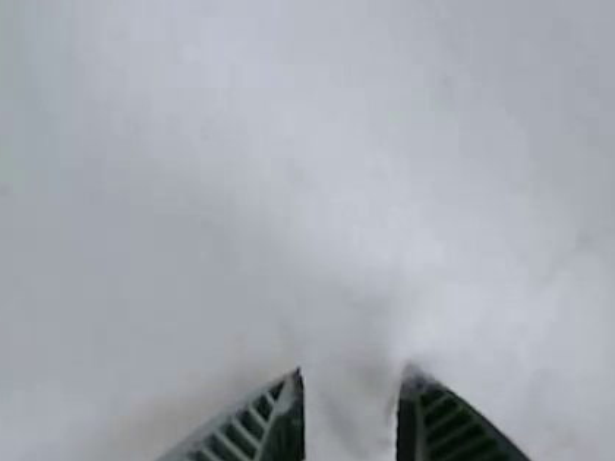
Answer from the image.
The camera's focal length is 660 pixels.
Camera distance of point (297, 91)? Its depth is about 13.2 cm.
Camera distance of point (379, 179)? Its depth is about 13.2 cm.
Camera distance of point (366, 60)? Its depth is about 13.1 cm.
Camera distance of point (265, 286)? Its depth is about 13.2 cm.
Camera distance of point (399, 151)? Its depth is about 13.3 cm.
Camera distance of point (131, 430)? Its depth is about 13.8 cm.
